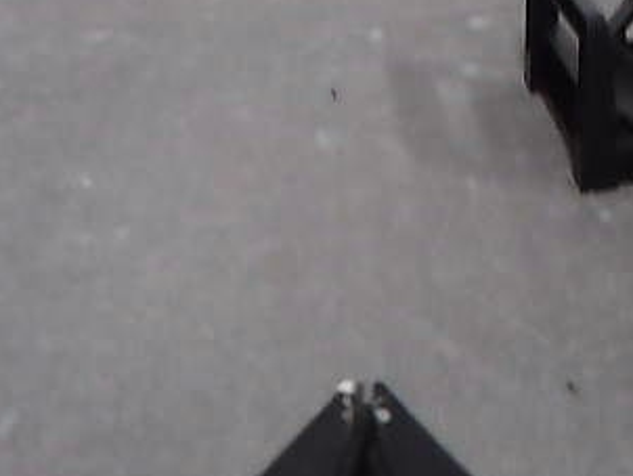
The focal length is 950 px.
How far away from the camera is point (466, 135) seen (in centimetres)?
46.3

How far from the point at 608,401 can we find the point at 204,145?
0.257 metres

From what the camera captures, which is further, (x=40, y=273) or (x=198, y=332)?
(x=40, y=273)

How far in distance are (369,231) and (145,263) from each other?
0.309 ft

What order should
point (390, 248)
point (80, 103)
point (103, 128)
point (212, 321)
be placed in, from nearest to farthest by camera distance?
1. point (212, 321)
2. point (390, 248)
3. point (103, 128)
4. point (80, 103)

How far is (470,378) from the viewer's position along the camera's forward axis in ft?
1.044

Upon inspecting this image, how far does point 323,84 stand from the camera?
1.745 feet

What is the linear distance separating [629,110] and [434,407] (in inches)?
7.17

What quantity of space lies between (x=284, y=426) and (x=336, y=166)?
17.1 centimetres

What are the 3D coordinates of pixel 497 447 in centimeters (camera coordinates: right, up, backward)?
(5.6, -6.5, -29.1)

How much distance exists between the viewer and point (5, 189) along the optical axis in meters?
0.466

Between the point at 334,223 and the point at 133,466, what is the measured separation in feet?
0.482

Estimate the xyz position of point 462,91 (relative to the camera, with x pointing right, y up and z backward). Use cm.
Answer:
(7.8, 7.9, -50.4)

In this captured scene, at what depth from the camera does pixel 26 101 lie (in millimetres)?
553

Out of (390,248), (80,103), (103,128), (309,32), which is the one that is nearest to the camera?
(390,248)

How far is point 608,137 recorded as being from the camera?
397 mm

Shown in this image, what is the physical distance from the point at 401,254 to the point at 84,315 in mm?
126

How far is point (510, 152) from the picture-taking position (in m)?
0.444

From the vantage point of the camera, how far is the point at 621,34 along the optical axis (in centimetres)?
46.6

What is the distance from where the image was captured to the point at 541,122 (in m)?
0.465

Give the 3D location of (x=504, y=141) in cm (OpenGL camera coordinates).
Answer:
(9.0, 4.6, -45.2)

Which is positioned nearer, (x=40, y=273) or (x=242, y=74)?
(x=40, y=273)

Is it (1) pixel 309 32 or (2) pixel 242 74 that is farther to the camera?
(1) pixel 309 32
